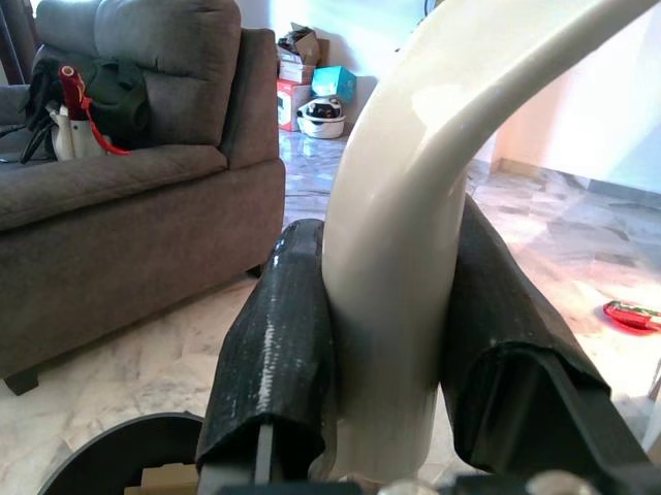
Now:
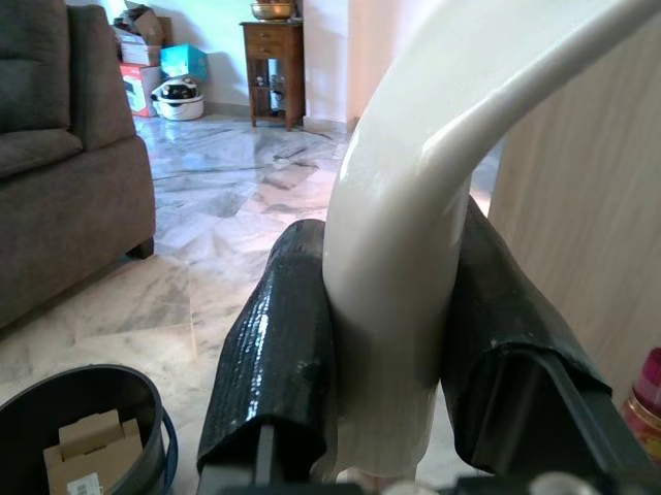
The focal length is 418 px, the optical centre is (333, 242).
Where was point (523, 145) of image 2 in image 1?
out of view
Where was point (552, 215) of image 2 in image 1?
out of view
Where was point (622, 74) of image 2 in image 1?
out of view
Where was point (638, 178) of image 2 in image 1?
out of view
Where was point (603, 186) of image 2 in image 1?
out of view
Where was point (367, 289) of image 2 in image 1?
on the gripper
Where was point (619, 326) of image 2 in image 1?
out of view
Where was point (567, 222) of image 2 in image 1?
out of view
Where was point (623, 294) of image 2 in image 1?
out of view
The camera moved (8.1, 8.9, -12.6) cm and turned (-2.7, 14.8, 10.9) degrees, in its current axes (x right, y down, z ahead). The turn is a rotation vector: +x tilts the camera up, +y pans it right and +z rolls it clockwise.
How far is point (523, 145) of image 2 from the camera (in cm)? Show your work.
In image 1: out of view, so can't triangulate
Estimated depth ≈ 77.3 cm
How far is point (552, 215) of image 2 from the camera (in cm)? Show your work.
In image 1: out of view, so can't triangulate
Estimated depth ≈ 81.2 cm
